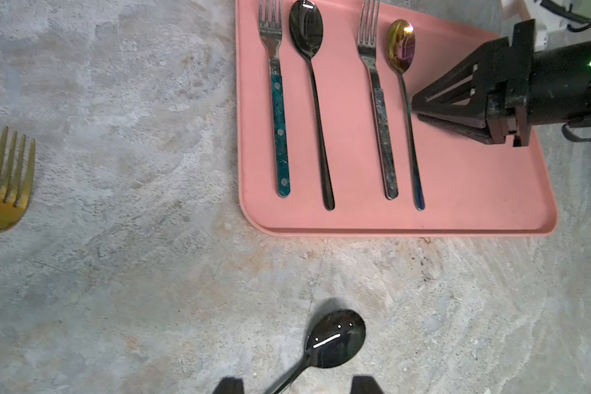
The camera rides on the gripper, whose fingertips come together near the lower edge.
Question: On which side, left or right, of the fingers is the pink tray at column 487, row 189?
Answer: Right, no doubt.

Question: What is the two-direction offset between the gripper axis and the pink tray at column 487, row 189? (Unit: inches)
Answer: It's 8.8 inches to the right and 1.4 inches down.

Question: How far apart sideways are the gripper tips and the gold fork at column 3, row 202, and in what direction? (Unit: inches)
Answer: It's 8.2 inches to the left.

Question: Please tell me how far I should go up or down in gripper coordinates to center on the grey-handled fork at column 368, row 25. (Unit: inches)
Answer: It's 5.0 inches up.

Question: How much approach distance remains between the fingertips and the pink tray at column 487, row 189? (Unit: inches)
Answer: Looks like 10.3 inches.

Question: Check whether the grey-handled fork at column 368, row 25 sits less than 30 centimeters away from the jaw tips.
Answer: No

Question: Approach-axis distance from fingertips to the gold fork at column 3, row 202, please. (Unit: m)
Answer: 0.128 meters.

